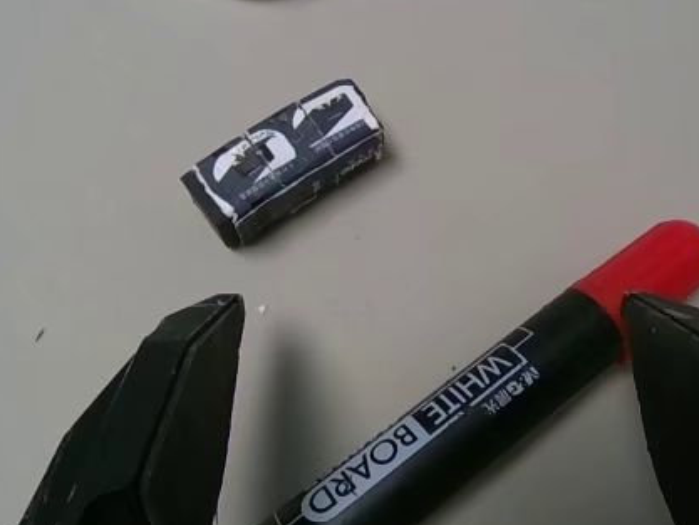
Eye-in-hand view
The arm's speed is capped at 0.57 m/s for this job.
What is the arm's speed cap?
The arm's speed is capped at 0.57 m/s.
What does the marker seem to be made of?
Hard plastic
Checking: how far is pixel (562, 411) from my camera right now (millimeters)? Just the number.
136
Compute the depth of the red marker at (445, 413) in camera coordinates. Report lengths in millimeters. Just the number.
127
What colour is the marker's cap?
Bright red
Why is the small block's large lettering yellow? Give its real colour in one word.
White
